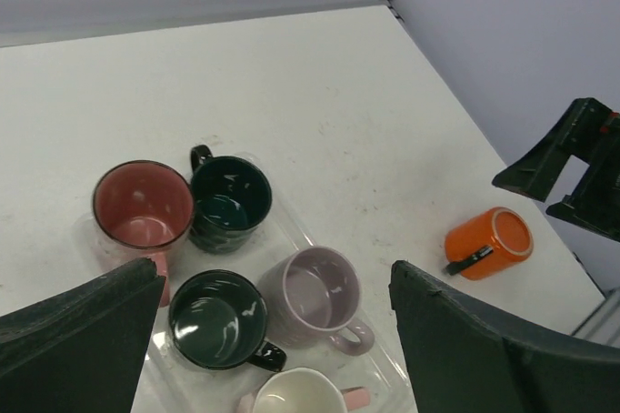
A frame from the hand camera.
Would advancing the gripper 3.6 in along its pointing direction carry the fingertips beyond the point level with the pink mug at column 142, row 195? no
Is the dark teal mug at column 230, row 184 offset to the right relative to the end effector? no
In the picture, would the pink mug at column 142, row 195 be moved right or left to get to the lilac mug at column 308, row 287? right
